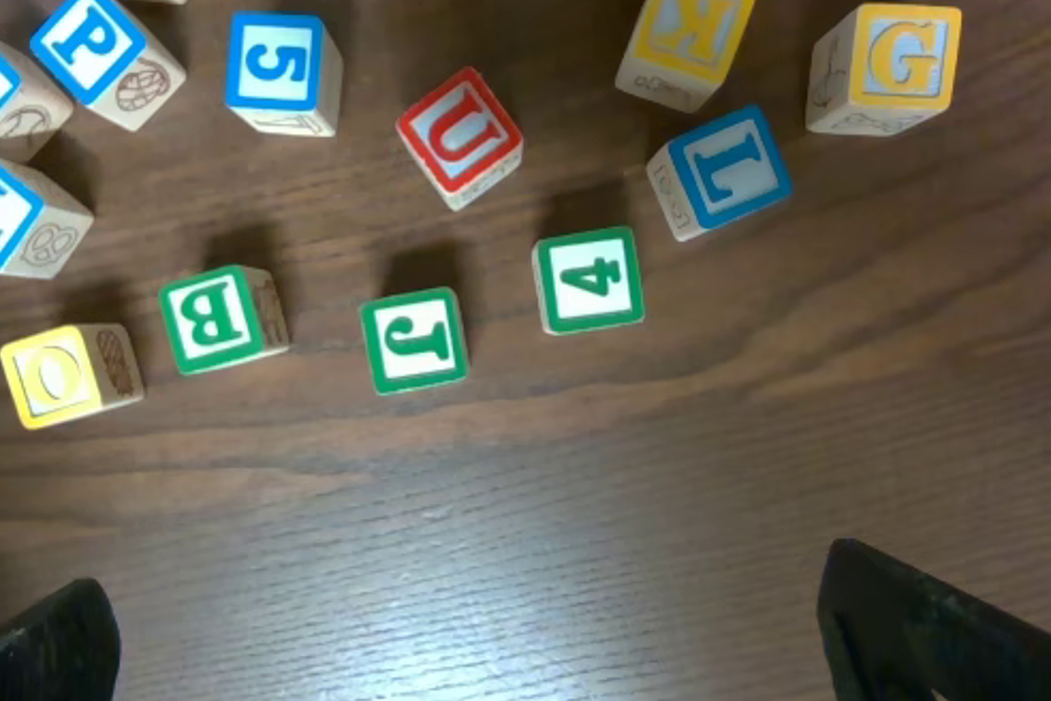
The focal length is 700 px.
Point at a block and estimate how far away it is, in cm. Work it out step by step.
Position in the image: (460, 131)
Opposite edges: (421, 169), (502, 110)
Apparent size = √((502 − 421)² + (169 − 110)²) = 100 px
Physical size ≈ 3.1 cm
Depth = focal length × physical size / apparent size = 700 × 3.1 / 100 = 21.7 cm
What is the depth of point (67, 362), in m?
0.229
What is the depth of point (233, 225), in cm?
25.3
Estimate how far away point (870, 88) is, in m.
0.206
